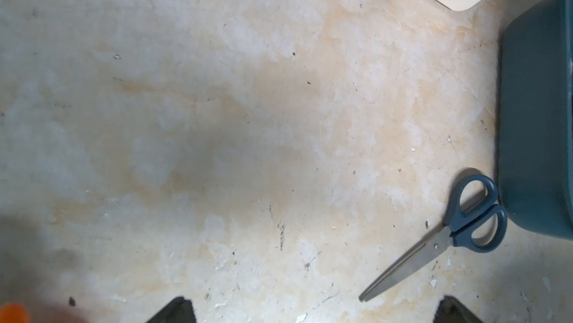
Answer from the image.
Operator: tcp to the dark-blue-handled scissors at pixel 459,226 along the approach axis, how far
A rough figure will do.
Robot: Only counting the approach direction, the dark-blue-handled scissors at pixel 459,226 is forward of the fingertip plane by 11 cm.
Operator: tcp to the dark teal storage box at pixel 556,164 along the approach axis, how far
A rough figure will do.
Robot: Only counting the approach direction, the dark teal storage box at pixel 556,164 is forward of the fingertip plane by 12 cm.
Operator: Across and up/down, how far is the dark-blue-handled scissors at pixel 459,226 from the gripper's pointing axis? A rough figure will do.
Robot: Aligning the claw with the dark-blue-handled scissors at pixel 459,226 in the tool frame takes 12 cm to the right and 6 cm down.
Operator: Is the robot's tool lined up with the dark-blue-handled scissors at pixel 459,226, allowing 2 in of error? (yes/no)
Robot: No.
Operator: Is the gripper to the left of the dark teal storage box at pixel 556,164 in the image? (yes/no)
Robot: Yes.
